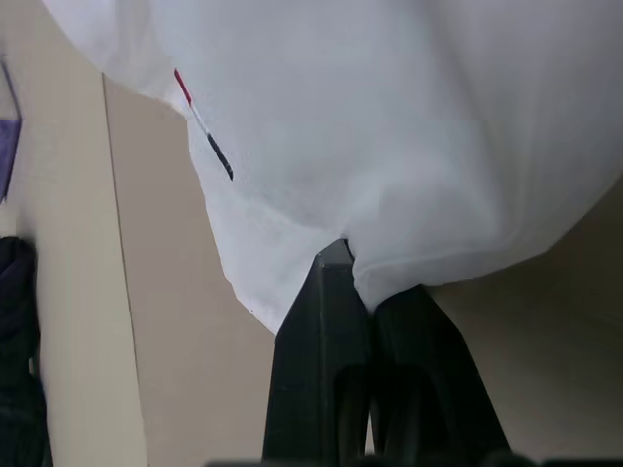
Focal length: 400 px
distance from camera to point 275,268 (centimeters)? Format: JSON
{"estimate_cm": 11.3}

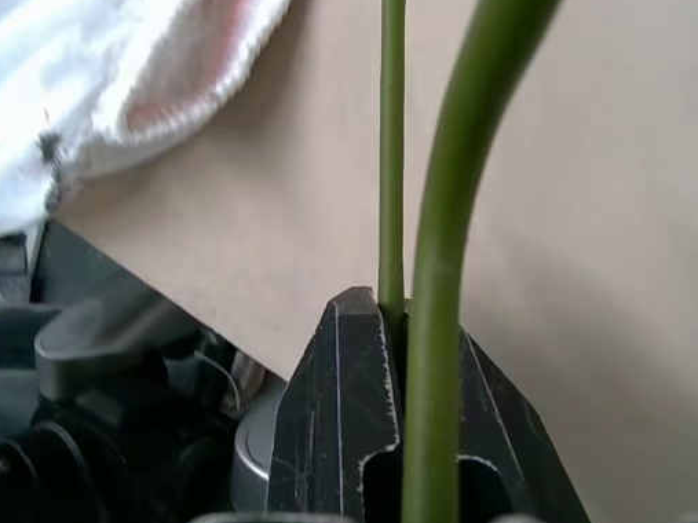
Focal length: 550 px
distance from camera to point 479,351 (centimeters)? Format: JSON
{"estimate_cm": 7.2}

